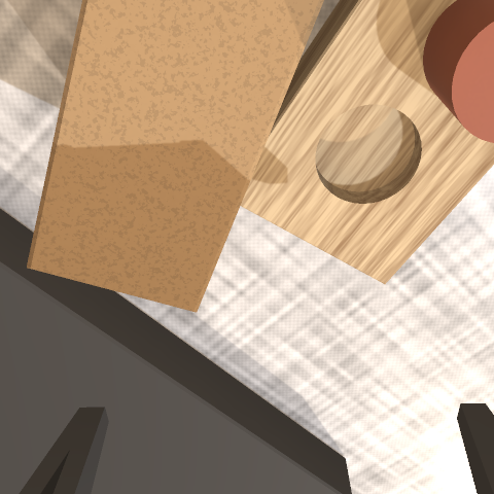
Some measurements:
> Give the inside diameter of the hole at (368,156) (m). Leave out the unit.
0.027
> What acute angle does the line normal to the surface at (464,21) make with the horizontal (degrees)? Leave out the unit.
0
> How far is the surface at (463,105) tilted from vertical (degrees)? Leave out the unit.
90
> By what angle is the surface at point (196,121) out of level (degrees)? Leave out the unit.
0
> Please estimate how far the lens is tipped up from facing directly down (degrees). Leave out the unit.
33
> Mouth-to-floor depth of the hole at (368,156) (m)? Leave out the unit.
0.007
